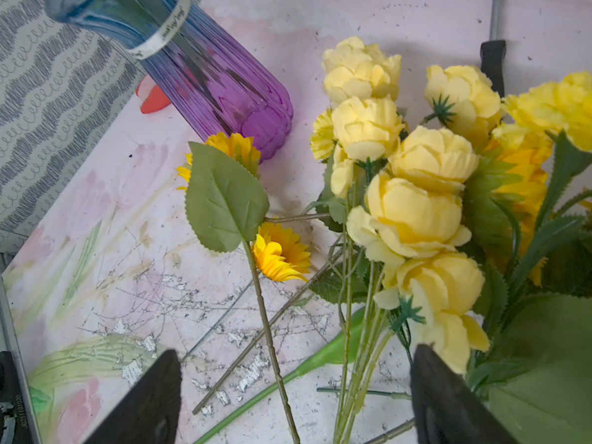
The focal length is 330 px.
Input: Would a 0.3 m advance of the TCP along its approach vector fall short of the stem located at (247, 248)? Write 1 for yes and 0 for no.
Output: 0
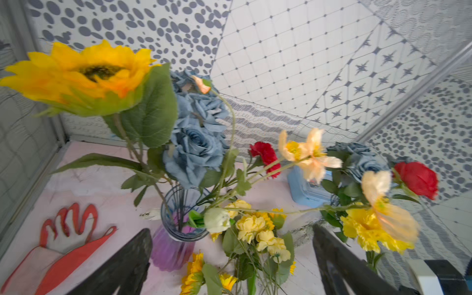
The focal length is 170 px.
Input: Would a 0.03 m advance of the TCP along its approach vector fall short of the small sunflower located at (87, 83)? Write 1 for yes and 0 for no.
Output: 1
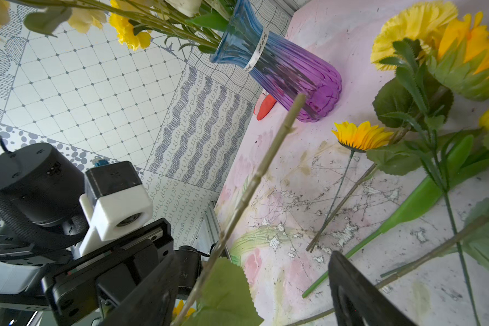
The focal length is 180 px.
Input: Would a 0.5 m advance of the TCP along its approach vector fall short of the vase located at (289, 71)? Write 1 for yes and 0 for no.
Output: 0
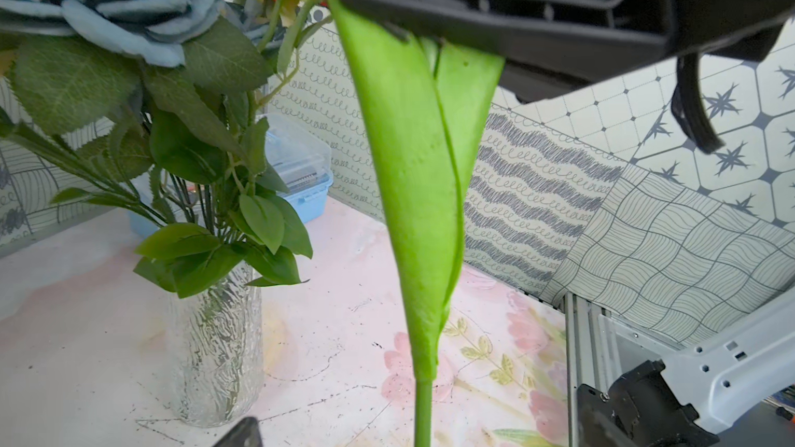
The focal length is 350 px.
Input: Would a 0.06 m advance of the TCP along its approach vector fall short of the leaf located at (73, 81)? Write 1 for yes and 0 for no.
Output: 1
